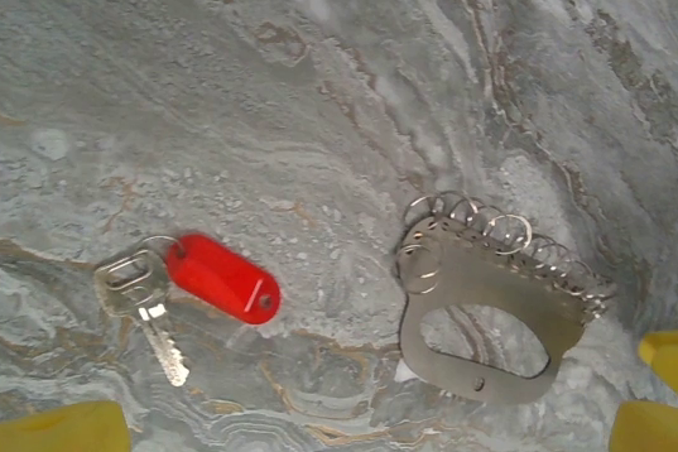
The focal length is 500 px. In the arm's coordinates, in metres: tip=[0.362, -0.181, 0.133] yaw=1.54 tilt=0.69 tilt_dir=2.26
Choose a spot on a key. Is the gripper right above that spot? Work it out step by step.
Key: at (131, 283)
Going straight down, the gripper lands at: (209, 329)
Error right in the image ~ -0.029 m
Error up in the image ~ 0.020 m
Image right, in the arm's axes = (cos(yaw), sin(yaw)) = (cos(1.54), sin(1.54)) = (0.031, 1.000)
Image up, in the arm's axes = (-sin(yaw), cos(yaw)) = (-1.000, 0.031)
Move = error right * image right + error up * image up = -0.029 * (0.031, 1.000) + 0.020 * (-1.000, 0.031) = (-0.021, -0.028) m
New position = tip + move = (0.362, -0.181) + (-0.021, -0.028) = (0.341, -0.209) m
Length of the move = sqrt((-0.021)**2 + (-0.028)**2) = 0.035 m
Lined up (within 0.02 m)? 0.035 >= 0.02, so no
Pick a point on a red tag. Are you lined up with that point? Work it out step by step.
Red tag: at (201, 267)
Going straight down, the gripper lands at: (209, 329)
Error right in the image ~ -0.005 m
Error up in the image ~ 0.026 m
Image right, in the arm's axes = (cos(yaw), sin(yaw)) = (cos(1.54), sin(1.54)) = (0.031, 1.000)
Image up, in the arm's axes = (-sin(yaw), cos(yaw)) = (-1.000, 0.031)
Move = error right * image right + error up * image up = -0.005 * (0.031, 1.000) + 0.026 * (-1.000, 0.031) = (-0.026, -0.004) m
New position = tip + move = (0.362, -0.181) + (-0.026, -0.004) = (0.336, -0.185) m
Length of the move = sqrt((-0.026)**2 + (-0.004)**2) = 0.026 m
Lined up (within 0.02 m)? 0.026 >= 0.02, so no
